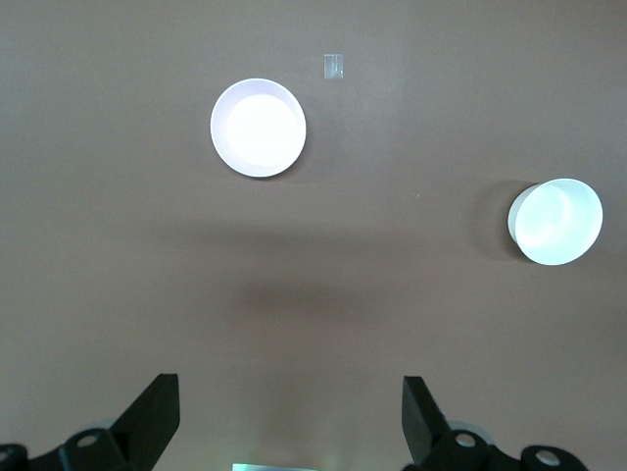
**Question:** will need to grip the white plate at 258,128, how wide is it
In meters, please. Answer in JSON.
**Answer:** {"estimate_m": 0.12}

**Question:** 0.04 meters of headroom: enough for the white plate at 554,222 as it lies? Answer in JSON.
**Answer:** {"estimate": true}

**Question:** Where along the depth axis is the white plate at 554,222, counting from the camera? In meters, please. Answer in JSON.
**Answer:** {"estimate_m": 0.55}

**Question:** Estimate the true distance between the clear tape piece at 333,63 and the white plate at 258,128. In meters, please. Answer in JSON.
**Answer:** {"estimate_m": 0.13}

